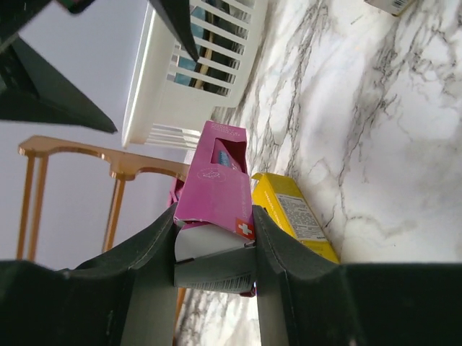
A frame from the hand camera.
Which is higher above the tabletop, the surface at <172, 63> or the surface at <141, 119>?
The one that's higher is the surface at <141, 119>.
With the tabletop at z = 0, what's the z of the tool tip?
The fingertips are 122 mm off the tabletop.
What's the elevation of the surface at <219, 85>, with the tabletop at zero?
Relative to the tabletop, the height of the surface at <219, 85> is 51 mm.
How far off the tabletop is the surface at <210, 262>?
Measured up from the tabletop, the surface at <210, 262> is at 137 mm.
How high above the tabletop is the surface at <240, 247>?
The surface at <240, 247> is 127 mm above the tabletop.
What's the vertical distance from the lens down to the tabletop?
The lens's height over the tabletop is 180 mm.
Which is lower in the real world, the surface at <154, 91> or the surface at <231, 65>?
The one that's lower is the surface at <231, 65>.
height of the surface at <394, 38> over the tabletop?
Relative to the tabletop, the height of the surface at <394, 38> is 0 mm.
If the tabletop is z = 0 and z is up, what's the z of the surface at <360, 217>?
Relative to the tabletop, the height of the surface at <360, 217> is 0 mm.
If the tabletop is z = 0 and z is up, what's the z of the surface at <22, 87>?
Measured up from the tabletop, the surface at <22, 87> is at 225 mm.
